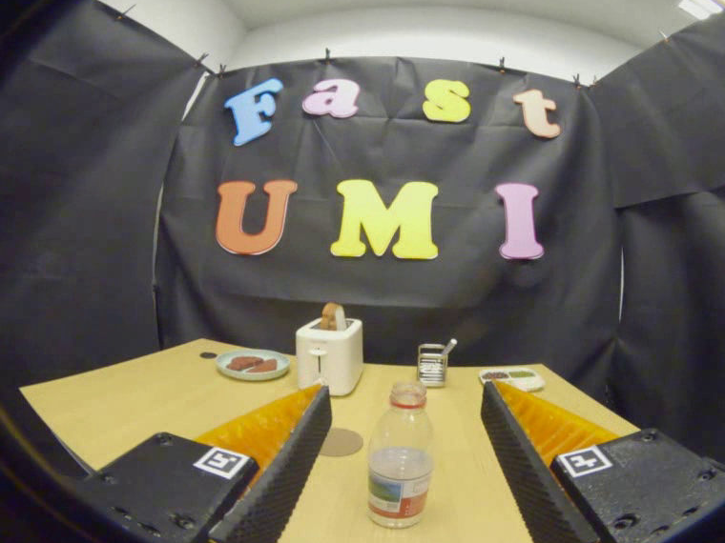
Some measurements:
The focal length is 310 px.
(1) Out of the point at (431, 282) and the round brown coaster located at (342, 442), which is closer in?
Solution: The round brown coaster located at (342, 442)
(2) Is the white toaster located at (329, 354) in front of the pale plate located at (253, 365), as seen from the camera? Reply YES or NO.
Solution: YES
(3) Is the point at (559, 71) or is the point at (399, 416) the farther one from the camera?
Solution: The point at (559, 71)
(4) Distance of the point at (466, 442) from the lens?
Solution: 402 millimetres
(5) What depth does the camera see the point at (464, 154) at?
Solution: 1006 millimetres
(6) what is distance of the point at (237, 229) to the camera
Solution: 1087 millimetres
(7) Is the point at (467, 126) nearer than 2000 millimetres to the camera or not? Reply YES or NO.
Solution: YES
